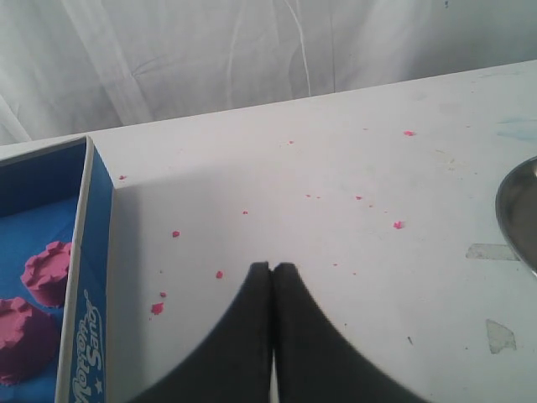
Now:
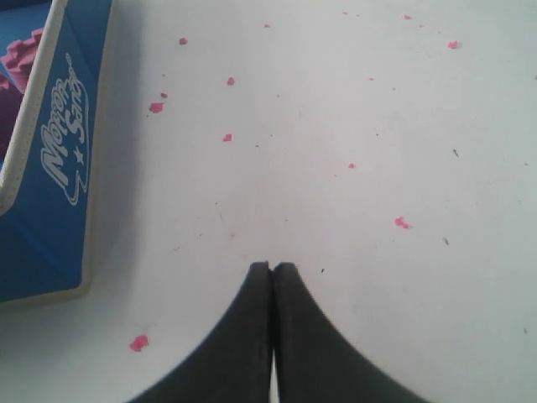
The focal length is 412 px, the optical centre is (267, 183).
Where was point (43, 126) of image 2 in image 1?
[73, 379]
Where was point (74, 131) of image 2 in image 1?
[93, 363]
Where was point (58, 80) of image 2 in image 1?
[80, 322]
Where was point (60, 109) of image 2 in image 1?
[83, 349]
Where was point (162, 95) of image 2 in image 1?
[161, 294]
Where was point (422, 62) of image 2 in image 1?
[374, 242]
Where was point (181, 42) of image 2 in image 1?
[174, 235]
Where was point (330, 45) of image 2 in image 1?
[298, 228]
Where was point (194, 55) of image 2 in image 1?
[185, 247]
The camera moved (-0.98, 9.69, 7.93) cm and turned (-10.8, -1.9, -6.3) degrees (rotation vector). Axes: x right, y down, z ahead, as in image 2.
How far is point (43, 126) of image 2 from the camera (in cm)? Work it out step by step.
Same point in image 1: (73, 379)
Lens distortion: small
With the camera's turn undone = (73, 379) rotated by (10.8, 1.9, 6.3) degrees = (86, 269)
Disparity in y = 269 − 126 = 143 px
Pixels from centre = 269 − 183 = 86 px
Depth = (focal length × move down − pixels from centre × move ahead) / disparity = (412 × 9.69 − 86 × 7.93) / 143 = (3992.28 − 681.98) / 143 = 3310.3 / 143 = 23.1 cm
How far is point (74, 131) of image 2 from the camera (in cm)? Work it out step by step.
Same point in image 1: (93, 363)
Lens distortion: small
With the camera's turn undone = (93, 363) rotated by (10.8, 1.9, 6.3) degrees = (105, 257)
Disparity in y = 257 − 131 = 126 px
Pixels from centre = 257 − 183 = 74 px
Depth = (focal length × move down − pixels from centre × move ahead) / disparity = (412 × 9.69 − 74 × 7.93) / 126 = (3992.28 − 586.82) / 126 = 3405.46 / 126 = 27.0 cm
